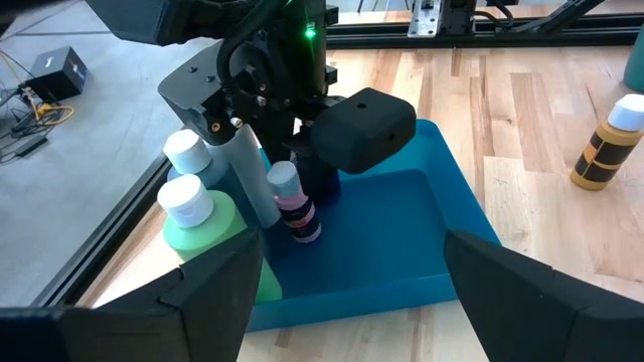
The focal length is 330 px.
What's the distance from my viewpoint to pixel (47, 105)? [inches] 101.1 inches or so.
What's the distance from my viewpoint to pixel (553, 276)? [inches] 2.8 inches or so.
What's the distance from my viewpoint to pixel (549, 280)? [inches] 2.7 inches or so.
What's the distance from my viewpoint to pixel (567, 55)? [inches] 20.3 inches or so.
